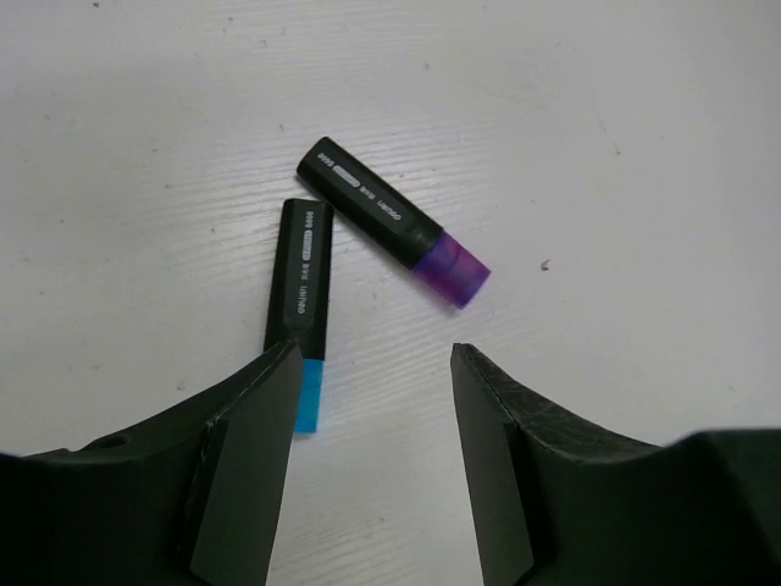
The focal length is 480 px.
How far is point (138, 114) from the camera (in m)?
0.216
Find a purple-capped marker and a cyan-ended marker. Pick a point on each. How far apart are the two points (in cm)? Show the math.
Purple-capped marker: at (416, 241), depth: about 22.6 cm
Cyan-ended marker: at (302, 263), depth: about 21.4 cm
Gap in the image plane: about 5.3 cm
Depth gap = 22.6 - 21.4 = 1.2 cm
Straight-line distance = sqrt(gap in the image plane^2 + depth gap^2) = sqrt(5.3^2 + 1.2^2) = 5.4 cm
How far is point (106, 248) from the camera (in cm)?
20.6
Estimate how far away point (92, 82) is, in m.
0.212
